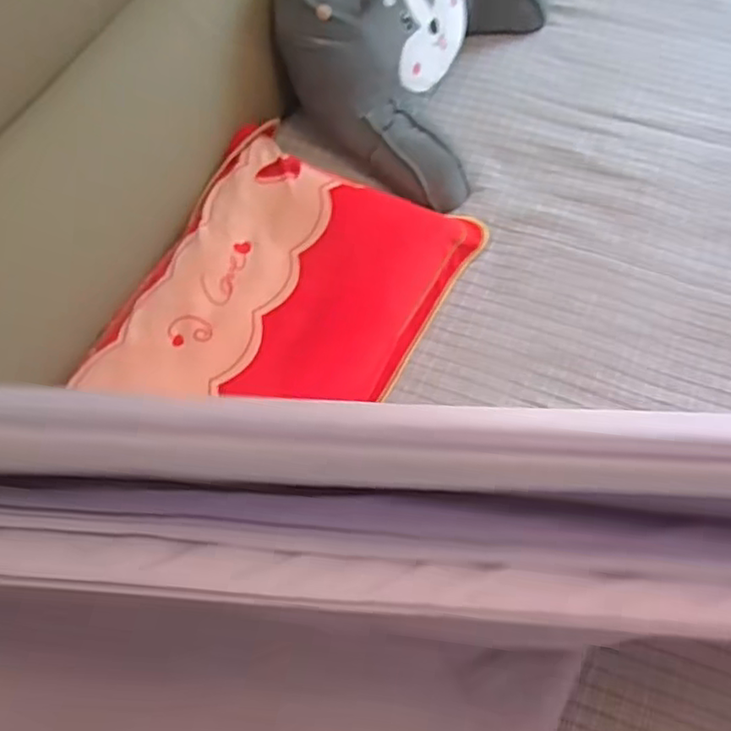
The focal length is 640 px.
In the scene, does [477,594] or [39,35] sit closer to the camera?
[477,594]

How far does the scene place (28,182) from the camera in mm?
1060

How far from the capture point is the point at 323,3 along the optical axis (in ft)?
3.63

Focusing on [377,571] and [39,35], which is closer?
[377,571]

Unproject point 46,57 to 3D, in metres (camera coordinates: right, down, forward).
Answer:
(-0.429, -0.424, 1.019)

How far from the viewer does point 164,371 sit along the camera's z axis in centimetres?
99.6

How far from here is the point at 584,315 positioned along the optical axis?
1017 mm

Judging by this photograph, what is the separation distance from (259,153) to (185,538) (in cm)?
102.5

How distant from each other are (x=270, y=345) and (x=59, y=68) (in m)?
0.49

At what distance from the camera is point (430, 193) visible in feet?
3.85

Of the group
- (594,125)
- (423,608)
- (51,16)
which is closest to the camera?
(423,608)

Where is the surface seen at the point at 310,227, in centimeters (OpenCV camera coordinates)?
(-7.6, -21.8, 107.8)

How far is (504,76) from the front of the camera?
4.415 feet

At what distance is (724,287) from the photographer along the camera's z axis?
101.7cm

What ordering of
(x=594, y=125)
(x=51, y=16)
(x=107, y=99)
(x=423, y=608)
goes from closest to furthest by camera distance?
1. (x=423, y=608)
2. (x=51, y=16)
3. (x=107, y=99)
4. (x=594, y=125)

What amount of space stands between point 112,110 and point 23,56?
141 millimetres

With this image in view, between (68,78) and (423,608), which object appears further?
(68,78)

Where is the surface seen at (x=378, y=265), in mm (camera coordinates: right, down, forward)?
(31, -158, 1062)

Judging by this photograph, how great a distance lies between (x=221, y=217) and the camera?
1107 millimetres

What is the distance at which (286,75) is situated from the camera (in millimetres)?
1251

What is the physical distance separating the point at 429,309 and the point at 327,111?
0.42 m

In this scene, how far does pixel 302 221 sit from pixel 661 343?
0.62 meters

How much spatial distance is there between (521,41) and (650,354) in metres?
0.79
